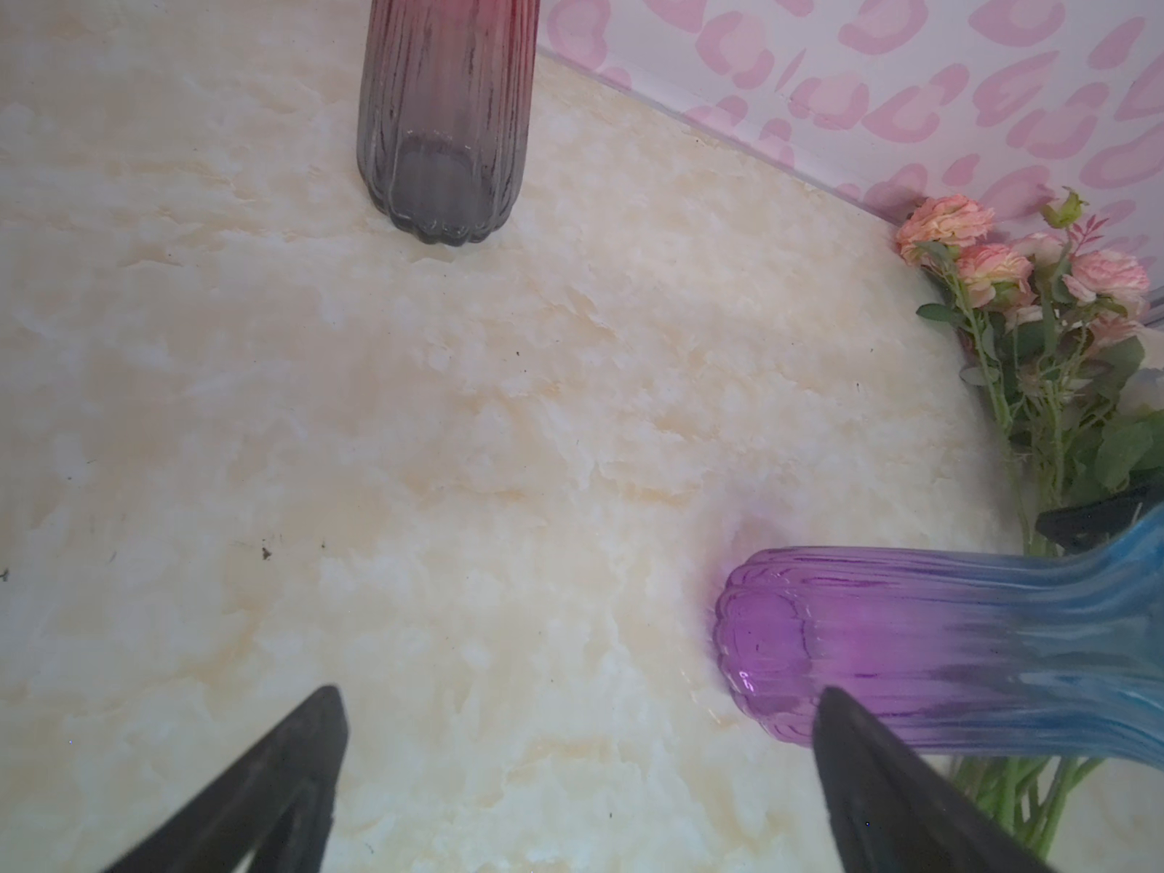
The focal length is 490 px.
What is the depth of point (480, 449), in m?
0.30
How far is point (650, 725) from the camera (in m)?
0.28
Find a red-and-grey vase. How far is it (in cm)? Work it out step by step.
Pixel: (442, 137)
Endpoints: (359, 109), (528, 126)
Size in pixels = sqrt((528 - 359)^2 + (126 - 109)^2) = 170 px
Real size: about 9.4 cm
Depth = focal length * real size / size in pixels = 490 * 9.4 / 170 = 27.1 cm
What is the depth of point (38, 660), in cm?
20.3
